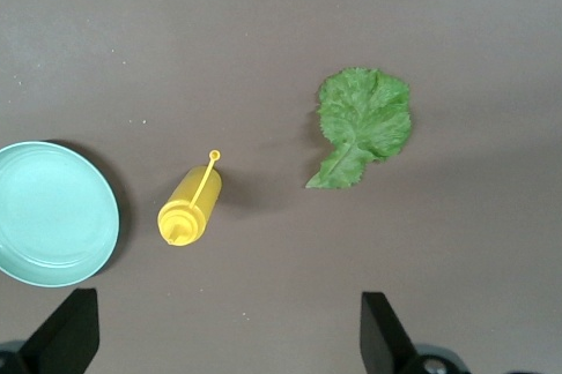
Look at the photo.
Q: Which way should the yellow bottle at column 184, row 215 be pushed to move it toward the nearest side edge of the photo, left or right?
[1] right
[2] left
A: [2]
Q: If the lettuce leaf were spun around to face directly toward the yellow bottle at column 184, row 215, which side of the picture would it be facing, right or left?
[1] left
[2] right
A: [1]
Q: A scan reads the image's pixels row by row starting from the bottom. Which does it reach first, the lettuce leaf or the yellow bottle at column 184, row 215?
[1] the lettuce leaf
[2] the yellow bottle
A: [2]
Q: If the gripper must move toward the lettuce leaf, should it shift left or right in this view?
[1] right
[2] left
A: [1]
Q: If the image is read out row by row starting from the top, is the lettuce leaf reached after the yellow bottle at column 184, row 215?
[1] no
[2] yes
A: [1]
